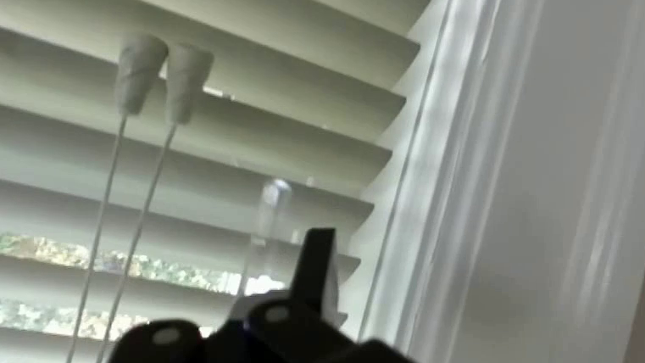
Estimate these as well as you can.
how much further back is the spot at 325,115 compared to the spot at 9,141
32 mm
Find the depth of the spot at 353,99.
216 mm
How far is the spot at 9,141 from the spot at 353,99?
103 mm
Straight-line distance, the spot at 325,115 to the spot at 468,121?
51 mm
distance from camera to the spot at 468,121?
219 mm
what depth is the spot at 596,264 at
231 mm
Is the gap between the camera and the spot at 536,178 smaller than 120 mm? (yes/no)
no
